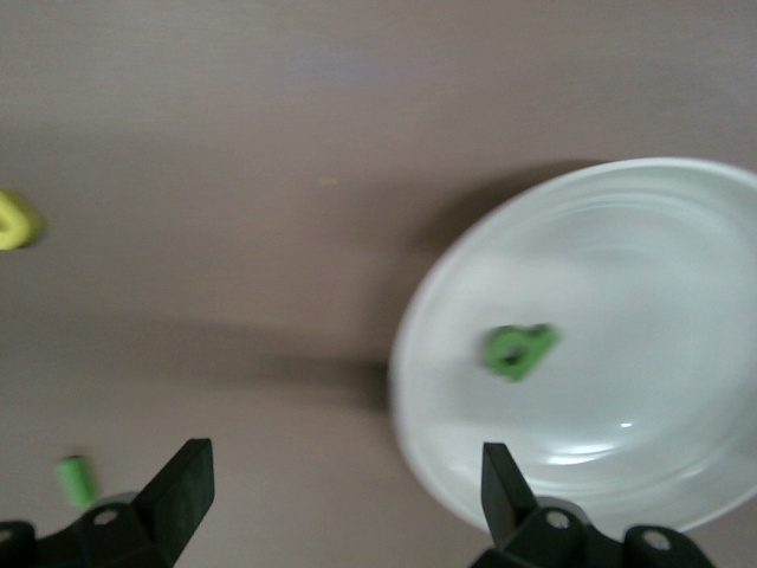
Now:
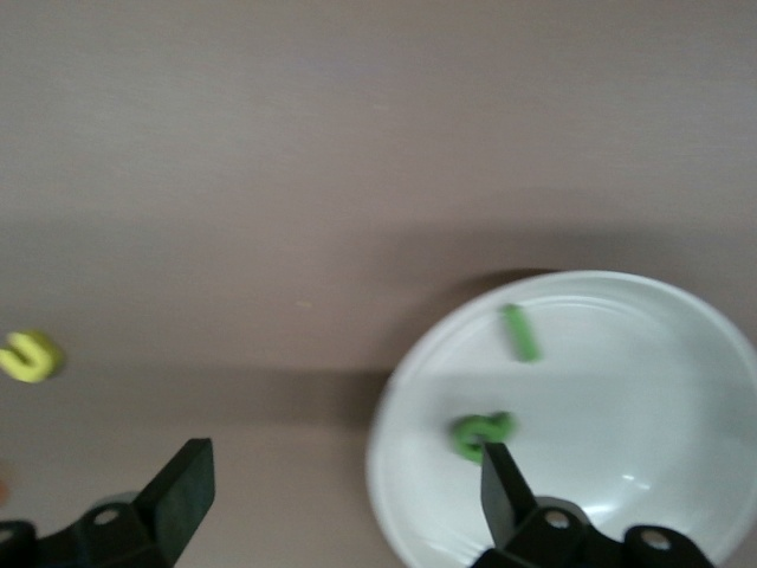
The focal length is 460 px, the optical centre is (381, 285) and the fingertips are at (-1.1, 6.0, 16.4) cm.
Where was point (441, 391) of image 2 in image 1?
[474, 301]
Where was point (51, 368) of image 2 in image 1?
[26, 238]
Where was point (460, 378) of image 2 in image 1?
[500, 284]
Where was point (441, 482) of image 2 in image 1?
[470, 400]
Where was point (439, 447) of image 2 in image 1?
[469, 363]
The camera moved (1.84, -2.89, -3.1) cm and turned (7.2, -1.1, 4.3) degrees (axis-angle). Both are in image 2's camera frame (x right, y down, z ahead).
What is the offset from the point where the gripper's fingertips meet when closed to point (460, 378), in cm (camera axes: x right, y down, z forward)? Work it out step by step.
In image 1: (500, 284)
Lens distortion: small
With the camera's turn undone = (500, 284) rotated by (-7.2, 1.1, -4.3) degrees = (512, 333)
Disparity in x = 512 - 460 = 52 px
Pixels from centre = 512 - 381 = 131 px
Depth = (focal length × move right - pixels from centre × move ahead) / disparity = (460 × 1.84 - 131 × (-3.1)) / 52 = (846.4 - (-406.1)) / 52 = 1252.5 / 52 = 24.1 cm
Right of the camera = (x - centre x) × depth / focal length = (460 - 381) × 24.1 / 460 = 4.1 cm
Down from the camera = (y - centre y) × depth / focal length = (378 - 285) × 24.1 / 460 = 4.9 cm
Offset = (right, down, depth) - fingertips = (4.1, 4.9, 24.1) - (-1.1, 6.0, 16.4) = (5.2, -1.1, 7.7) cm
If I closed now, would that point be between the fingertips? no
